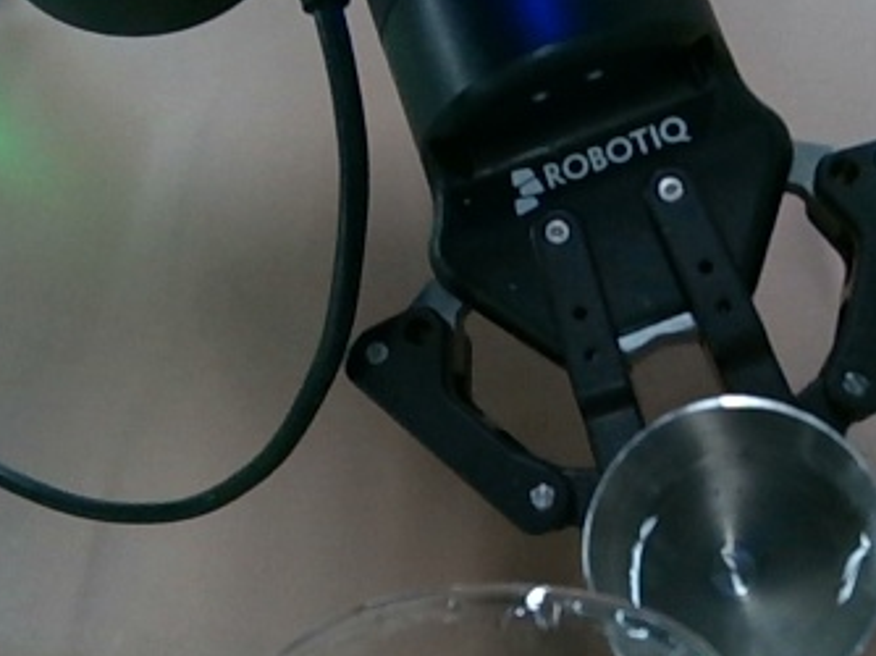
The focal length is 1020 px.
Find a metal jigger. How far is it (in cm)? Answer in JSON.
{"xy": [740, 518], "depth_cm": 18.4}
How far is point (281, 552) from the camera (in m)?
0.377
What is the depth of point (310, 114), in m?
0.523
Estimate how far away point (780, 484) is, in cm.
18.2
